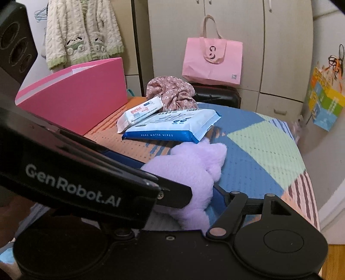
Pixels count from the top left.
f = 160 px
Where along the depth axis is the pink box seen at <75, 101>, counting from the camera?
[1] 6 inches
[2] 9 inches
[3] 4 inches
2
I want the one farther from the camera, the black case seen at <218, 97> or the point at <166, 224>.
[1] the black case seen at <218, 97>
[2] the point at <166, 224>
1
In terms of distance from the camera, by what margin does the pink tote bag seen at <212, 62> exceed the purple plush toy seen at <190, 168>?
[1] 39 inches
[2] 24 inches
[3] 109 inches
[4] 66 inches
2
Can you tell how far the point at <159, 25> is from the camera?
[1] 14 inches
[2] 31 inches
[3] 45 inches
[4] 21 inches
2
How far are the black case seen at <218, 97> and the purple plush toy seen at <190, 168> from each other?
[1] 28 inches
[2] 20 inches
1
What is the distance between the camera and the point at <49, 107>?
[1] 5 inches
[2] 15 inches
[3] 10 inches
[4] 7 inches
4
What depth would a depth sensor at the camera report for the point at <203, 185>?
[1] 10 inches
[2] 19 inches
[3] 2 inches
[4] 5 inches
4
